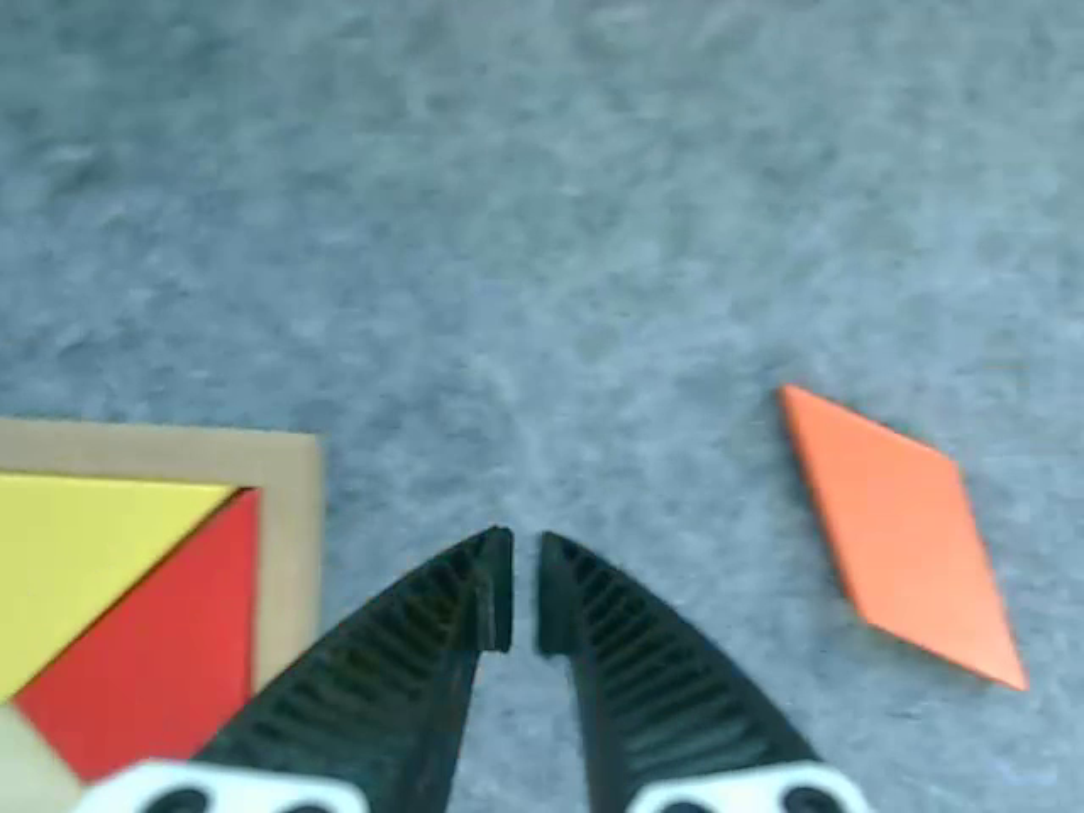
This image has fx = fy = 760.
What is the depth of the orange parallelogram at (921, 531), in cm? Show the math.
True span ~ 2.8 cm
Edges: (836, 561), (972, 514)
Apparent span = sqrt((972 - 836)**2 + (561 - 514)**2) = 144 px
Distance from the camera = focal length * true span / apparent span = 760 * 2.8 / 144 = 14.8 cm
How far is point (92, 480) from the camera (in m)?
0.153
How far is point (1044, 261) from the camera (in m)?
0.150
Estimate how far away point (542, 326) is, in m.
0.156
